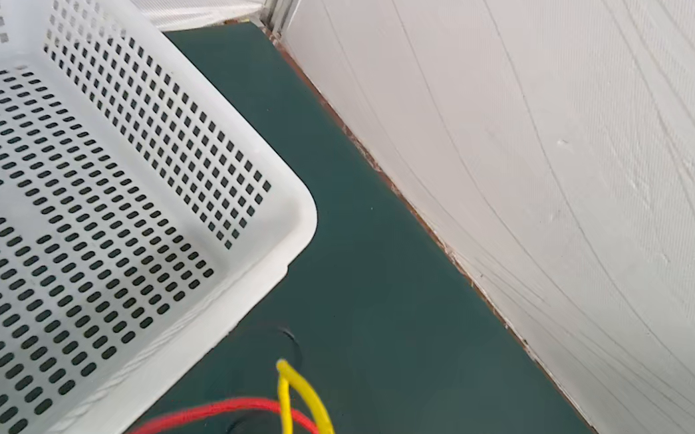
> For this image, determine the depth of the point at x=634, y=163. (in inches) Round it. Reply in plain English.
Roughly 17 inches.
> For this image, determine the depth of the point at x=594, y=346. (in inches) Round it. Reply in plain English.
Roughly 20 inches.
> For this image, determine the depth of the point at x=261, y=413. (in inches) Round it. Reply in plain English.
Roughly 13 inches.
> For this image, determine the depth of the point at x=504, y=377. (in inches) Round it. Reply in plain English.
Roughly 18 inches.
> For this image, determine the depth of the point at x=554, y=423. (in inches) Round it. Reply in plain English.
Roughly 18 inches.
> For this image, determine the depth of the point at x=382, y=94. (in inches) Round it. Reply in plain English.
Roughly 23 inches.
> The point at x=669, y=173 is how far from the camera (inches)? Round it. Reply in plain English.
The point at x=669, y=173 sits about 16 inches away.
